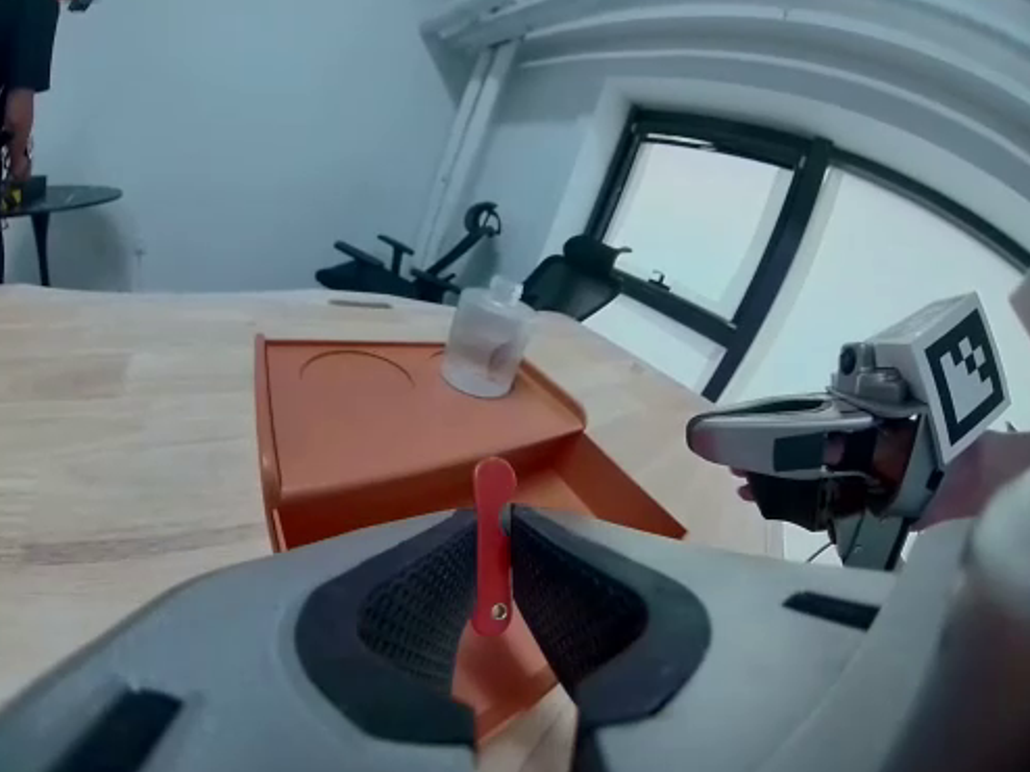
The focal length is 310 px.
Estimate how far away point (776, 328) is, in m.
0.972
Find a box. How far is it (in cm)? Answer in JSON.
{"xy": [413, 424], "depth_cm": 19.8}
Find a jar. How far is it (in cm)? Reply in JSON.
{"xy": [486, 339], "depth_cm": 23.3}
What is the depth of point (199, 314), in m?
0.327
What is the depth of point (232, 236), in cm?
147.0
